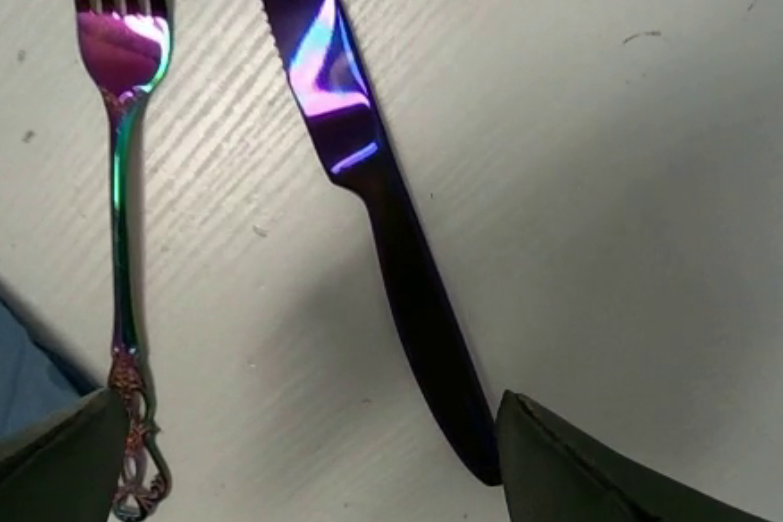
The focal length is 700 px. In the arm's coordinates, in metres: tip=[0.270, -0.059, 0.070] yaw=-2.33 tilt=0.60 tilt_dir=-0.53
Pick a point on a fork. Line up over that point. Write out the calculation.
Fork: pixel (122, 13)
Spot straight below the gripper: (353, 325)
Error right in the picture ≈ -0.064 m
Error up in the picture ≈ 0.086 m
Picture right, in the arm's axes = (cos(yaw), sin(yaw)) = (cos(-2.33), sin(-2.33)) = (-0.688, -0.725)
Picture up, in the arm's axes = (-sin(yaw), cos(yaw)) = (0.725, -0.688)
Move = error right × picture right + error up × picture up = -0.064 × (-0.688, -0.725) + 0.086 × (0.725, -0.688) = (0.106, -0.013) m
Goal = tip + move = (0.270, -0.059) + (0.106, -0.013) = (0.376, -0.072) m
Length of the move = √(0.106² + (-0.013)²) = 0.107 m
Lined up to begin with (within 0.02 m)? 0.107 ≥ 0.02, so no
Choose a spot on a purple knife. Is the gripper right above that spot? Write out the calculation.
Purple knife: pixel (310, 25)
Spot straight below the gripper: (353, 325)
Error right in the picture ≈ -0.012 m
Error up in the picture ≈ 0.082 m
Picture right, in the arm's axes = (cos(yaw), sin(yaw)) = (cos(-2.33), sin(-2.33)) = (-0.688, -0.725)
Picture up, in the arm's axes = (-sin(yaw), cos(yaw)) = (0.725, -0.688)
Move = error right × picture right + error up × picture up = -0.012 × (-0.688, -0.725) + 0.082 × (0.725, -0.688) = (0.068, -0.048) m
Goal = tip + move = (0.270, -0.059) + (0.068, -0.048) = (0.338, -0.107) m
Length of the move = √(0.068² + (-0.048)²) = 0.083 m
Lined up (within 0.02 m)? 0.083 ≥ 0.02, so no
